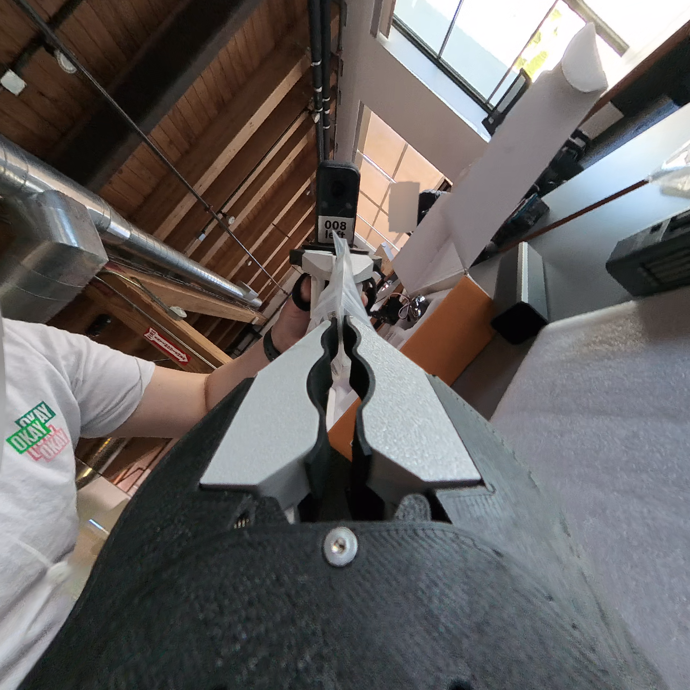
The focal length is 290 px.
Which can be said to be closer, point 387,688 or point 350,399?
point 387,688

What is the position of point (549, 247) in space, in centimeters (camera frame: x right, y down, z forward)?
(30.7, -14.6, 43.5)

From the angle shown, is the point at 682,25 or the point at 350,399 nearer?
the point at 350,399

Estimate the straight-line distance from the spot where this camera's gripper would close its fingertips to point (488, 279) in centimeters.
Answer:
50.8

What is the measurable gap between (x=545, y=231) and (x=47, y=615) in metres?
0.818

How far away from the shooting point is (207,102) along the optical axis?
3.103 m

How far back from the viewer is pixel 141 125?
2.316 metres

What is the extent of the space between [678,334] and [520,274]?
182 millimetres

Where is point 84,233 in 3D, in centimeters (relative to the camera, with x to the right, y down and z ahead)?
(-170.4, -73.4, 189.8)

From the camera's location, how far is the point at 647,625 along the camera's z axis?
0.365 feet

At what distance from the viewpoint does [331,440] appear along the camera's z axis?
0.382 m

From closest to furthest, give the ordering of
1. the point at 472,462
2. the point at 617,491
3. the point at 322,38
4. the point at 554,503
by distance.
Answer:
the point at 472,462
the point at 617,491
the point at 554,503
the point at 322,38

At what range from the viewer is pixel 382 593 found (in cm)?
4.5

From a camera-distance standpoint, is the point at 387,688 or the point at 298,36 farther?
the point at 298,36

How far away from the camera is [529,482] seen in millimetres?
64

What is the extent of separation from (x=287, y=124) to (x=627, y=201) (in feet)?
15.980

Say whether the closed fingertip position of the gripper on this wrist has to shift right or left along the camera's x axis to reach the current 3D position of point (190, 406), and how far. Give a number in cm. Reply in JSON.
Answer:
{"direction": "left", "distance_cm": 24.9}

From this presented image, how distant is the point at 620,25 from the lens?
239.7 centimetres

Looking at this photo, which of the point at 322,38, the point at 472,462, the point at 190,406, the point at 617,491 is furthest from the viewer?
the point at 322,38

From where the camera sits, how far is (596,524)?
0.483ft

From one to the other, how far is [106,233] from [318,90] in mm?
3196

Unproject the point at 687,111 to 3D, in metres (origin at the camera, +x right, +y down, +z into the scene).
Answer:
(0.444, -0.303, 0.375)

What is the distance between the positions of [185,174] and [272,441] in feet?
13.873

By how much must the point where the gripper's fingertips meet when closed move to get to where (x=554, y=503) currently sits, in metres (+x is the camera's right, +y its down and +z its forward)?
(0.125, 0.106, 0.017)

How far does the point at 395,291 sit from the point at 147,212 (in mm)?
3364

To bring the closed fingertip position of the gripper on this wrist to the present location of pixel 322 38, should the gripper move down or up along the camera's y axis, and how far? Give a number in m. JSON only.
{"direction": "up", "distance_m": 3.391}

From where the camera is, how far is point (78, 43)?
77.53 inches
